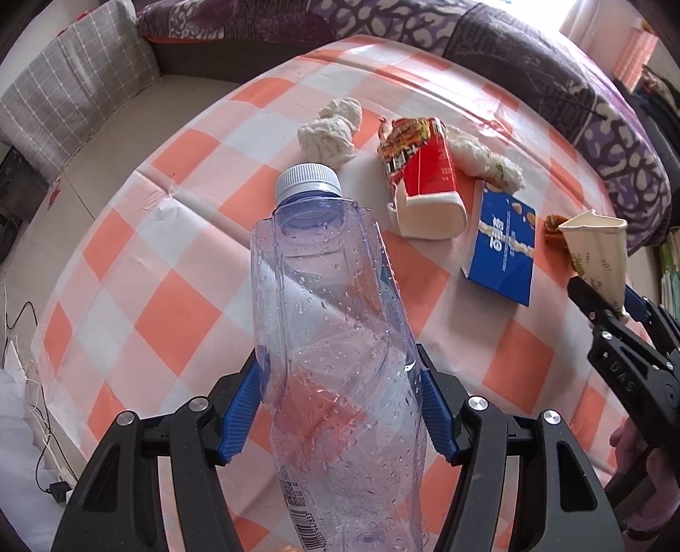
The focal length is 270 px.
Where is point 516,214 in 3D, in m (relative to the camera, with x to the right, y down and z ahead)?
(0.140, -0.050, 0.178)

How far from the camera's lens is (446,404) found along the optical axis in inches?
2.90

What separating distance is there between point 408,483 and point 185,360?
14.8cm

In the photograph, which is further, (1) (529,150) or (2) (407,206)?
(1) (529,150)

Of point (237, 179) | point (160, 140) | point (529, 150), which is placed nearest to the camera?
point (237, 179)

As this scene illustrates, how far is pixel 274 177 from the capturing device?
0.20 m

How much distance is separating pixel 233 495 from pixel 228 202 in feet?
0.69

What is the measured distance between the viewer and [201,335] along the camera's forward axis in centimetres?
15.6

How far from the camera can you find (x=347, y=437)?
77 mm

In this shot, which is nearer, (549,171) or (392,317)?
(392,317)

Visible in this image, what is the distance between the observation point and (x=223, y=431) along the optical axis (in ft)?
0.21

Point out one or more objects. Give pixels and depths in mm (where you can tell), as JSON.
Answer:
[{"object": "crushed clear plastic bottle", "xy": [330, 345]}, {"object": "checked table", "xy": [178, 310], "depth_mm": 160}, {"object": "blue packet", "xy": [502, 247], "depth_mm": 167}, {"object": "orange scrap", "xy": [552, 226], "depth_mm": 186}]

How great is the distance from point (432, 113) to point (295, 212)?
217 mm

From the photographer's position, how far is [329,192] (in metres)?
0.11

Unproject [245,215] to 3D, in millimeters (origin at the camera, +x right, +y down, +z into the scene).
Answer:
(-69, -44, 185)

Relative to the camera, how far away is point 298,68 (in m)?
0.25

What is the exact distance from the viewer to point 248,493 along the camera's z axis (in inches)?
4.79

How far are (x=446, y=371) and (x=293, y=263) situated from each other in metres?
0.12
